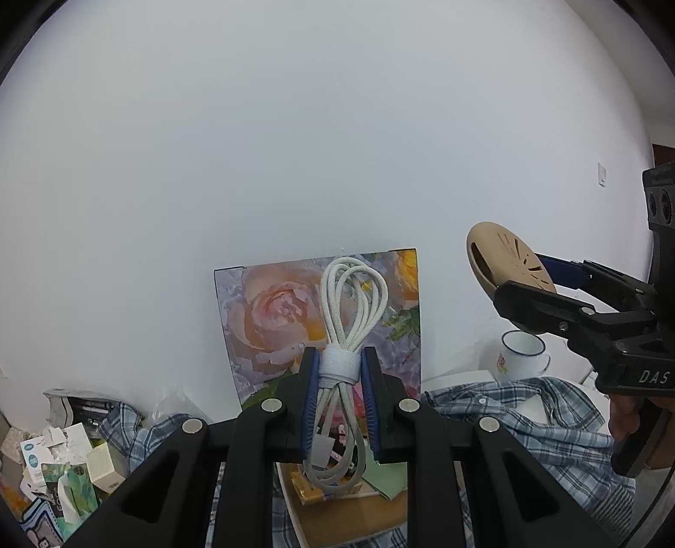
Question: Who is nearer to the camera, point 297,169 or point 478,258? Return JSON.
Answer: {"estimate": "point 478,258"}

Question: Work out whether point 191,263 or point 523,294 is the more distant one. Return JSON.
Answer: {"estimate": "point 191,263"}

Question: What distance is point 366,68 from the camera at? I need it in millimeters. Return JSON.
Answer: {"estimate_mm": 331}

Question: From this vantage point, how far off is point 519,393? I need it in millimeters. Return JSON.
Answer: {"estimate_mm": 383}

